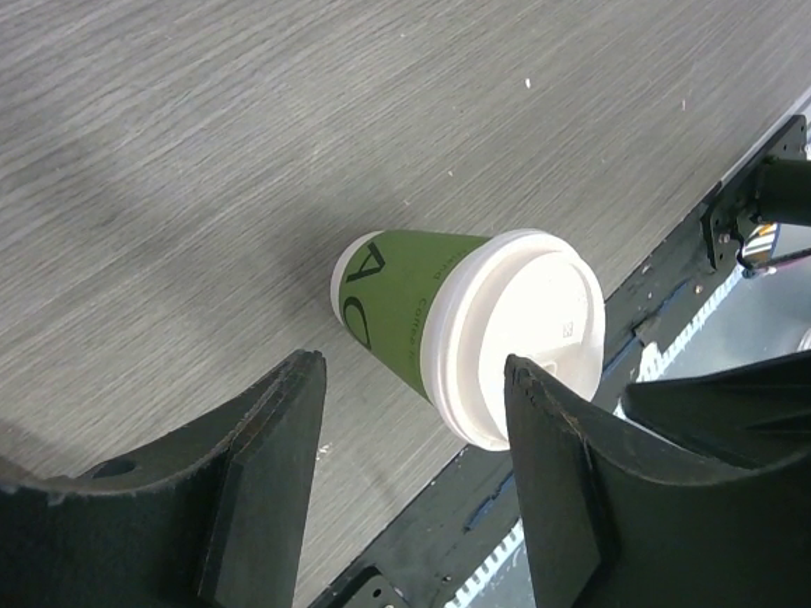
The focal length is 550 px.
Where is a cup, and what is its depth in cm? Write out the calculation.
Position in the image: (440, 304)
Endpoints: (467, 236), (469, 442)
Size in pixels = sqrt((469 - 467)^2 + (442 - 236)^2) = 206 px
Actual size ≈ 8.0 cm
Depth = focal length * actual size / size in pixels = 550 * 8.0 / 206 = 21.4 cm
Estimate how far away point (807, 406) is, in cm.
17.9
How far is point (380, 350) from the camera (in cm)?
24.2
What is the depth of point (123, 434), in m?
0.243
